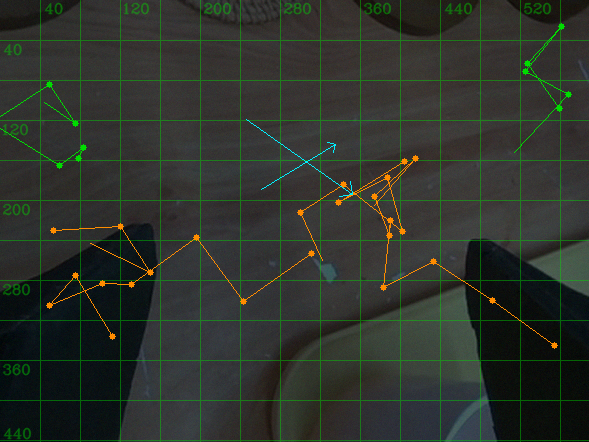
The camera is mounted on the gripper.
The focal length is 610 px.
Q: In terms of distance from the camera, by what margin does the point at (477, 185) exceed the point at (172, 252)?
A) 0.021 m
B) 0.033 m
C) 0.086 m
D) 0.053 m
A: C)
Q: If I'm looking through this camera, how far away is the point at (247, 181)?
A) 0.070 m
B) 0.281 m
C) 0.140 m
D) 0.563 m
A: B)
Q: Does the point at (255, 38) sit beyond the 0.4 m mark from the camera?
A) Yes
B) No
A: B)
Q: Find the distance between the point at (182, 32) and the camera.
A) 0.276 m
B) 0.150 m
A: A)
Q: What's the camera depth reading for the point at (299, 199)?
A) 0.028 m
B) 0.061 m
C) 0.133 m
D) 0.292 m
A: D)
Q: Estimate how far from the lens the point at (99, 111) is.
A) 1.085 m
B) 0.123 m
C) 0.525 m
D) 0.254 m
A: D)
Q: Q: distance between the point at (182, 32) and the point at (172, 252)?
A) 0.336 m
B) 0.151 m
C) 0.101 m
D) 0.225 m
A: C)
